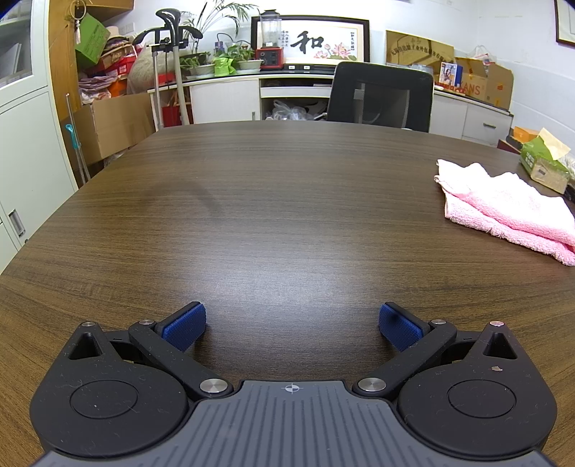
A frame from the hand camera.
The dark table at pixel <273, 215> has a depth from the camera of 233mm.
The point at <76, 301> has a depth from the camera of 149mm.
The point at <422, 350> has a depth from the camera of 76mm.
The point at <75, 342> has a depth from the camera of 67mm.
